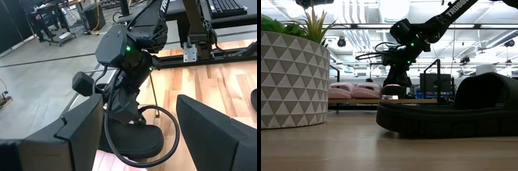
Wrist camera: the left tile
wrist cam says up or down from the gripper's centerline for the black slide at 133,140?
down

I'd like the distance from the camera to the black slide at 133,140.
16.6 in

